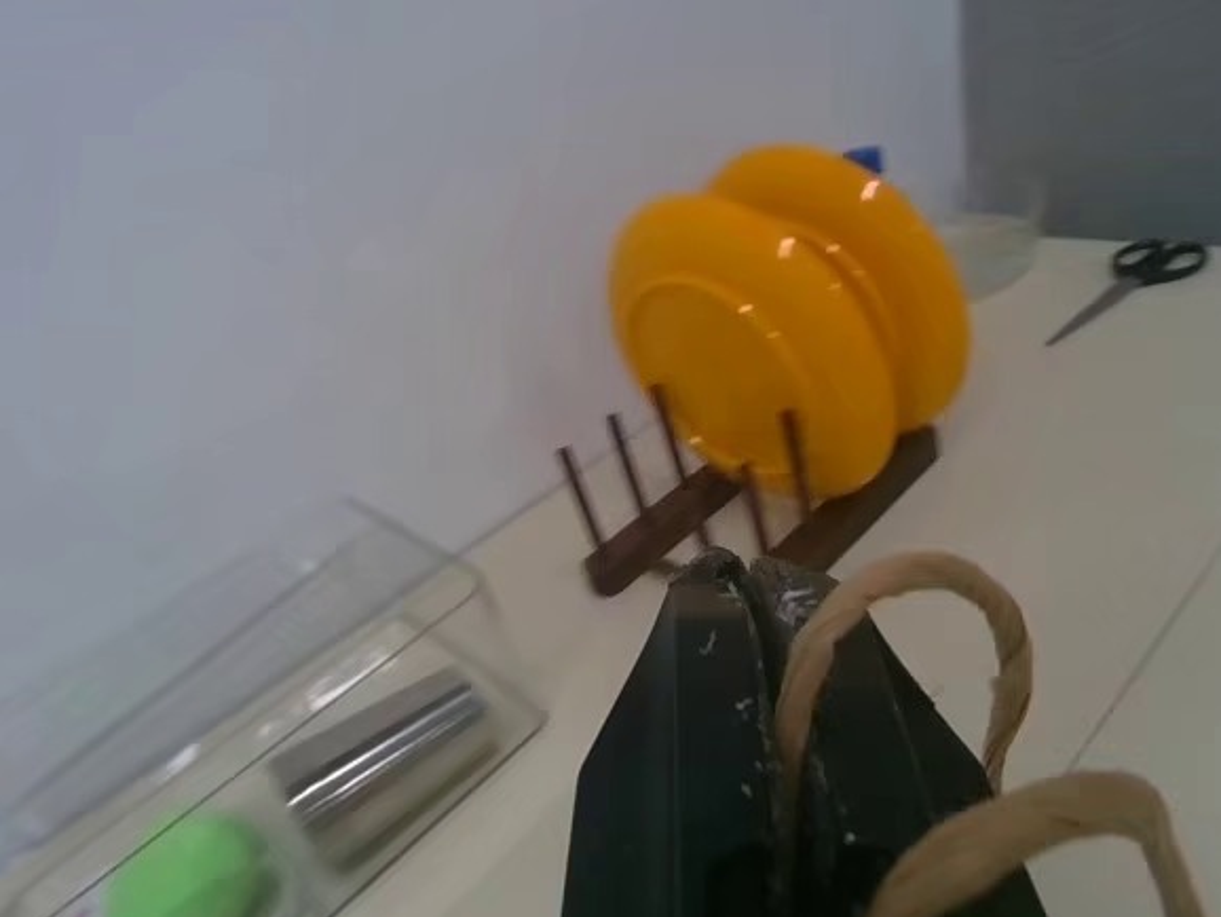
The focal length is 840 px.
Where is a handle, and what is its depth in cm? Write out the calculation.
Position in the image: (1154, 263)
Edge pixels: (1114, 268), (1208, 252)
Span in the image = √((1208 - 1114)² + (268 - 252)²) = 95 px
Actual span ≈ 7.7 cm
Distance from the camera = focal length · actual span / span in the image = 840 · 7.7 / 95 = 68.1 cm
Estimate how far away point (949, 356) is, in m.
0.475
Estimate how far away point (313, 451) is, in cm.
52.9
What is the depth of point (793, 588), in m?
0.081
